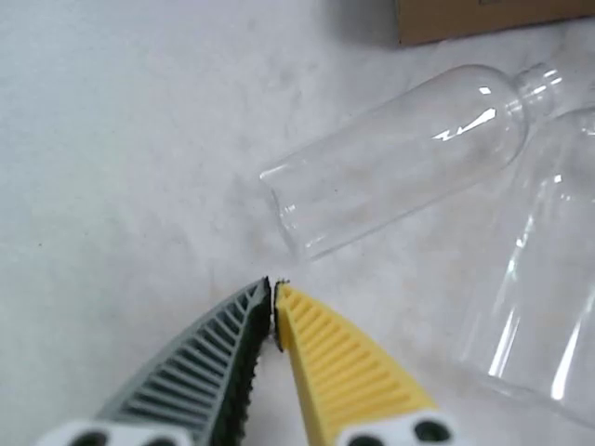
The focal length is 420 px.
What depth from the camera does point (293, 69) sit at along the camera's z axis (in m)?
0.21

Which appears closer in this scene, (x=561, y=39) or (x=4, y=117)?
(x=561, y=39)

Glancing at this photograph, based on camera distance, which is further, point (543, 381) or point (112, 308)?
point (112, 308)

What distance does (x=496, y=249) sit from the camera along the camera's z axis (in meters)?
0.15

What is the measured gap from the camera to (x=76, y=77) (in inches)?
9.91

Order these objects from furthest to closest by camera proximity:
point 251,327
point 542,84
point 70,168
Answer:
point 70,168 > point 542,84 > point 251,327

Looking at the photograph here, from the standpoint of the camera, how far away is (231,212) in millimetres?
189

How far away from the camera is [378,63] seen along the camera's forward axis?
193 mm

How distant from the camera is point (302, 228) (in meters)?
0.18

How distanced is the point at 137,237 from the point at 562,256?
0.18 meters

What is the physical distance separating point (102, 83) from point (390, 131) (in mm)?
170

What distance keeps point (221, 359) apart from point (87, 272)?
0.428ft

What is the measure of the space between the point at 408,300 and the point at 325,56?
0.402 feet

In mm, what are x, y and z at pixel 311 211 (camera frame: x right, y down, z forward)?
(5, -6, 177)

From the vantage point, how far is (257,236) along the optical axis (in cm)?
18.1

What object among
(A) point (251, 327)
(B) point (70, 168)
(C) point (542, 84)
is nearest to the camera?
(A) point (251, 327)

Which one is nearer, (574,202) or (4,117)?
(574,202)

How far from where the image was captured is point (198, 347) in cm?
10.3

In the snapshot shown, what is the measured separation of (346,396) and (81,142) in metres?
0.21

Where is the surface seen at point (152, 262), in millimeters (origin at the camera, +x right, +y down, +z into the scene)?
(-67, 17, 192)

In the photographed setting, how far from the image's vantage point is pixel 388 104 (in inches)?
7.22

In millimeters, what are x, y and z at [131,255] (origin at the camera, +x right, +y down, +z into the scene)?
(-78, 14, 196)

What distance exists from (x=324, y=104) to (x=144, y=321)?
0.13 metres
